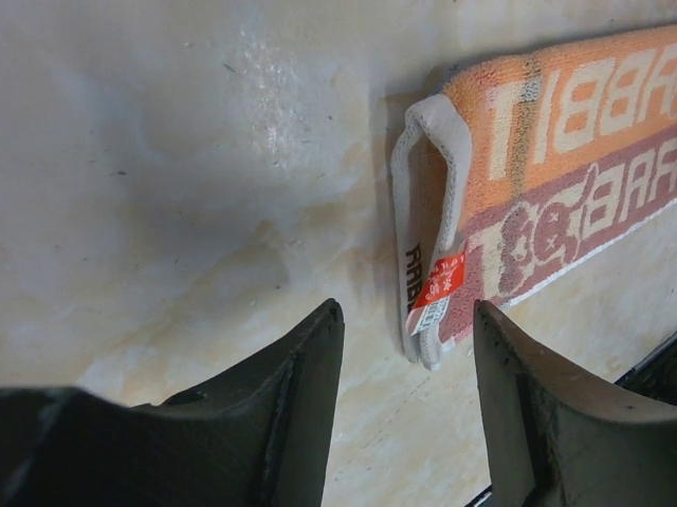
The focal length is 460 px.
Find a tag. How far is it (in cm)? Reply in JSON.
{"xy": [444, 280], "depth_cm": 16.7}
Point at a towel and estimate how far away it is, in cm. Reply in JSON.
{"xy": [575, 132], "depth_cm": 22.2}
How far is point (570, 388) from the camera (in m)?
0.08
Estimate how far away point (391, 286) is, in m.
0.19
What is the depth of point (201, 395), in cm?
7.6
